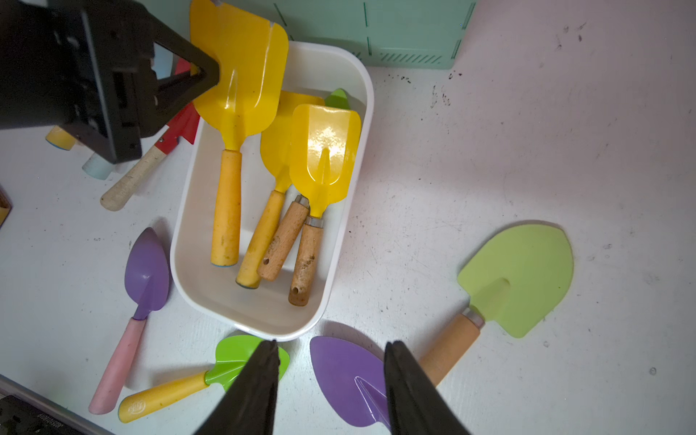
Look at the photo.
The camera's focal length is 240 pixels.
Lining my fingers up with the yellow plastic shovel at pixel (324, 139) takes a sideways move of 1.4 cm left.
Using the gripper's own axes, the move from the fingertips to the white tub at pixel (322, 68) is 1.6 cm left, 10.3 cm up and 21.8 cm forward.
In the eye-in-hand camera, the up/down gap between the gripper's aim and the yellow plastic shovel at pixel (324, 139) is 4.3 cm up.
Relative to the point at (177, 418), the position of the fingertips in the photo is higher.
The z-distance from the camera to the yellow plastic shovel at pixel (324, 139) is 24.6 cm.
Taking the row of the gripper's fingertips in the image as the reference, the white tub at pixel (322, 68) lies above it.
